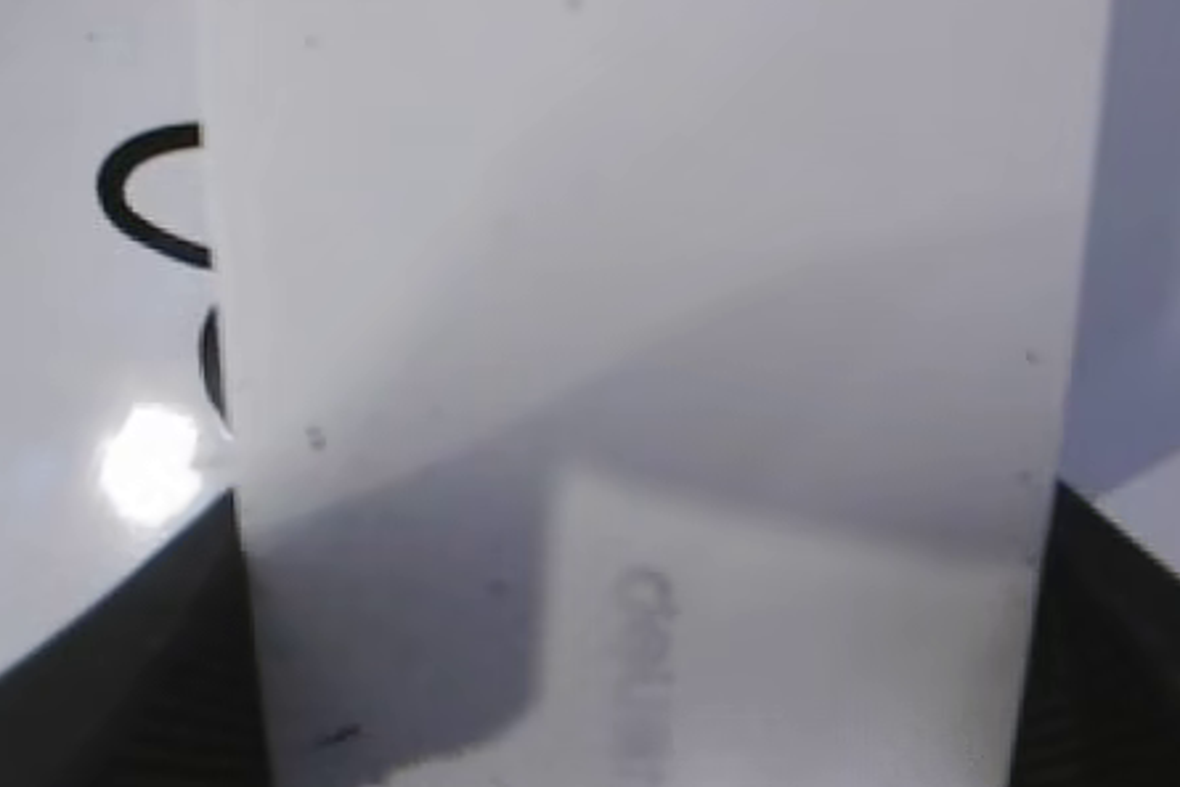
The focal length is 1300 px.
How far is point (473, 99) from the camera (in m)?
0.090
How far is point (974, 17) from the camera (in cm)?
8.9
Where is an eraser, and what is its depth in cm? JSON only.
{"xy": [645, 213], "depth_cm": 9.3}
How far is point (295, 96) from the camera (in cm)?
9.0
